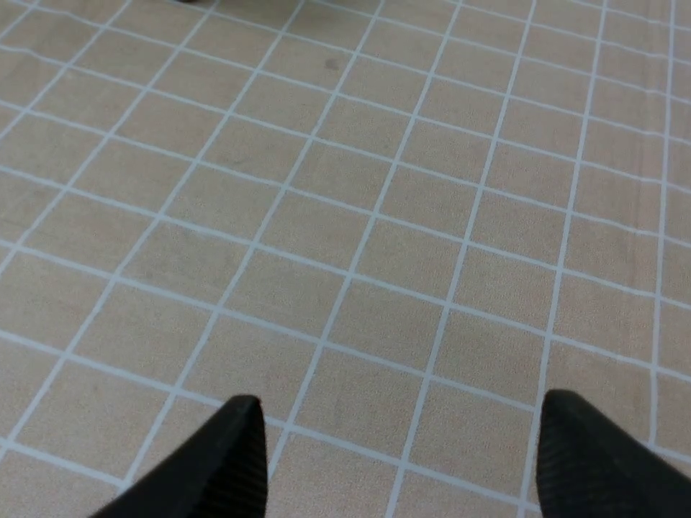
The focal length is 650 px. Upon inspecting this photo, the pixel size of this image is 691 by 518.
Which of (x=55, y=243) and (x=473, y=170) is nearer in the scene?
(x=55, y=243)

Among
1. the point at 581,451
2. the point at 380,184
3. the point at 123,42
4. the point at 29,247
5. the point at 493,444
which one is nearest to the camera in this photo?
the point at 581,451

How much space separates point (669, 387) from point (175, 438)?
0.211m

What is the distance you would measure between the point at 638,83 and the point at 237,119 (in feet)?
0.816

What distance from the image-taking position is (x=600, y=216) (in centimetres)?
33.8

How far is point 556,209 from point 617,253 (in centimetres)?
3.8

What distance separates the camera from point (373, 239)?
320mm

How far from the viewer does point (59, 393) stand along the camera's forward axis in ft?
0.876

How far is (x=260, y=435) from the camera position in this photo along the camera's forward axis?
4.37 inches

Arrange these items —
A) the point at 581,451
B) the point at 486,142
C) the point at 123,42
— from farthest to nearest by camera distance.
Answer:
the point at 123,42, the point at 486,142, the point at 581,451

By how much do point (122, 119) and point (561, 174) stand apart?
0.781 feet

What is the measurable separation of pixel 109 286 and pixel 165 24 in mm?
188

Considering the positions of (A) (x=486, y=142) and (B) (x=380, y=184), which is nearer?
(B) (x=380, y=184)

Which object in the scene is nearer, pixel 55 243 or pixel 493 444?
pixel 493 444

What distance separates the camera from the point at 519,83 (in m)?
0.397

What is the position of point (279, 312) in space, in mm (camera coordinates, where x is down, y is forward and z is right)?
(24, 293, -29)

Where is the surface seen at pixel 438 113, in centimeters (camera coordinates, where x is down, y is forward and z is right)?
(-8.4, 37.6, 5.4)

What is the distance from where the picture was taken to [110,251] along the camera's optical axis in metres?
0.307

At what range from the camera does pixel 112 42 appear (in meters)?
0.391

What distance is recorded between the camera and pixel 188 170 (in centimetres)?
33.9

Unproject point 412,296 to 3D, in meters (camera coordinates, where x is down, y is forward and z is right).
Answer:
(0.017, 0.302, 0.031)

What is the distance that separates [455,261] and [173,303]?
13.2 centimetres

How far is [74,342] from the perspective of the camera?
28.0cm
